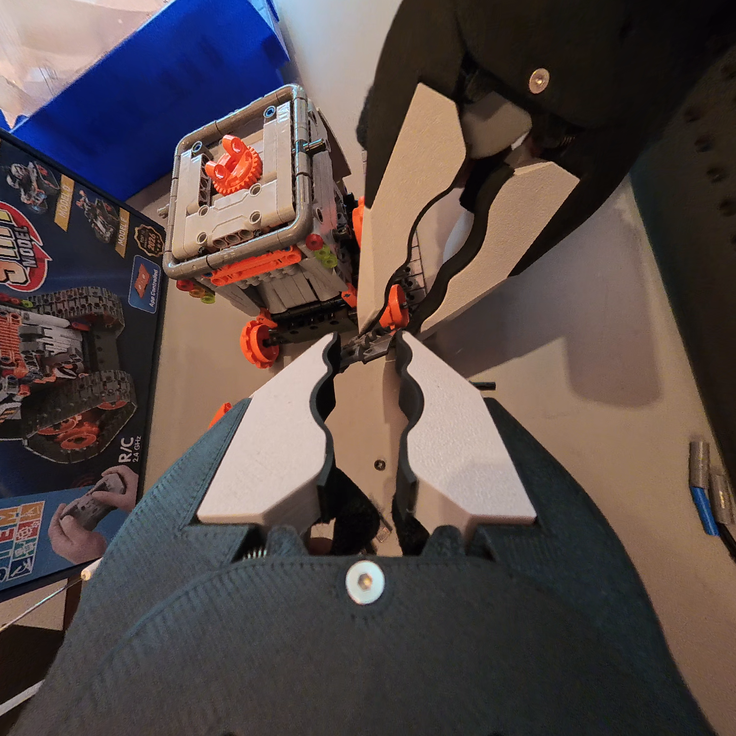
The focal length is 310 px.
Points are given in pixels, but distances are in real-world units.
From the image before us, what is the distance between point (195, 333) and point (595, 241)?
34.2 cm

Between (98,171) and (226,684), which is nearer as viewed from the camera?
(226,684)

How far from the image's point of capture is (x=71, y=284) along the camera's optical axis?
0.250 m

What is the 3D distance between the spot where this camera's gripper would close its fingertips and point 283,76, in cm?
35.7

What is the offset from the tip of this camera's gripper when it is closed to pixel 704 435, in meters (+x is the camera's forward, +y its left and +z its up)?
(0.022, -0.189, -0.053)

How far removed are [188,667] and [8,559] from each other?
11.31 inches

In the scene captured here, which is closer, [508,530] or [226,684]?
[226,684]

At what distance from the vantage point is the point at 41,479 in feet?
0.737

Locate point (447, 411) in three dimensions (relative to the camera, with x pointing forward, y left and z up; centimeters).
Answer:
(8.9, -2.3, -1.2)

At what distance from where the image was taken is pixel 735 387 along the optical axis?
16.1 cm

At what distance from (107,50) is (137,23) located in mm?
33

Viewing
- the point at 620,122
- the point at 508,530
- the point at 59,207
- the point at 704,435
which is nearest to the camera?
the point at 508,530

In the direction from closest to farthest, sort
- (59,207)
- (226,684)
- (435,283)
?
1. (226,684)
2. (435,283)
3. (59,207)

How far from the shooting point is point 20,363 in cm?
21.9

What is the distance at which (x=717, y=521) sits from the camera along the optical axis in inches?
6.41

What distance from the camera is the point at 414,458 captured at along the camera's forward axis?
2.94 inches

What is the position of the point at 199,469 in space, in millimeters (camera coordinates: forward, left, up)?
(72, 39, -24)

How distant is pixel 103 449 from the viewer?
262 millimetres

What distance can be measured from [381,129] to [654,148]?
0.203 m

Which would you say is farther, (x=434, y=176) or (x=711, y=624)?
(x=711, y=624)

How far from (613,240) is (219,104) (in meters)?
0.374

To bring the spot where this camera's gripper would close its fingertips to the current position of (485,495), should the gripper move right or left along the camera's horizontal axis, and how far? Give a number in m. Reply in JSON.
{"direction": "right", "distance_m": 0.025}

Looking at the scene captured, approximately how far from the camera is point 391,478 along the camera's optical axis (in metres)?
0.222

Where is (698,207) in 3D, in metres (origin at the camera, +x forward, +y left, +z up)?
(0.177, -0.190, 0.092)

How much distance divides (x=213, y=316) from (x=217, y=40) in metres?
0.232

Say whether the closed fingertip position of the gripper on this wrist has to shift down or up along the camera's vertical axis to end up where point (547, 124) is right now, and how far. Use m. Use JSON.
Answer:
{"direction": "up", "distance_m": 0.066}

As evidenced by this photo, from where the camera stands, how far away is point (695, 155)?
7.14 inches
